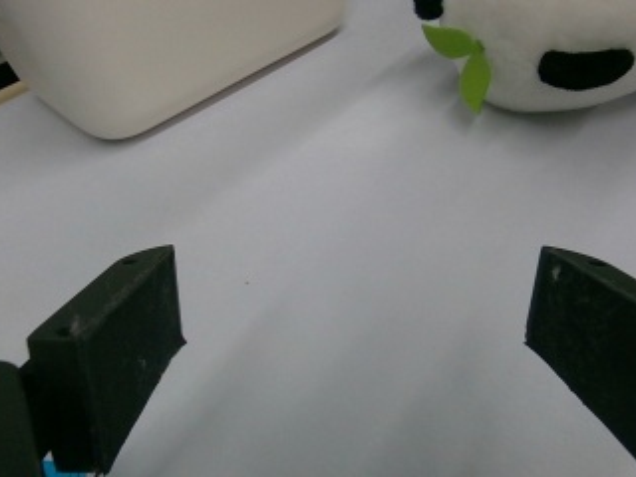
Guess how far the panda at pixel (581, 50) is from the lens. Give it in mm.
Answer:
It's roughly 206 mm from the lens.
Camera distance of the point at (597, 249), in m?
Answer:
The point at (597, 249) sits about 0.188 m away.
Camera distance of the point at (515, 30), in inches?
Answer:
I'd estimate 8.3 in.
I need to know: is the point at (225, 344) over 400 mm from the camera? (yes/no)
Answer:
No
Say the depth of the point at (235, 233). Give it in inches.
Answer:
About 8.6 in from the camera.
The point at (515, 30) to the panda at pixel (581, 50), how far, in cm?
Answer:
3.2 cm or so.
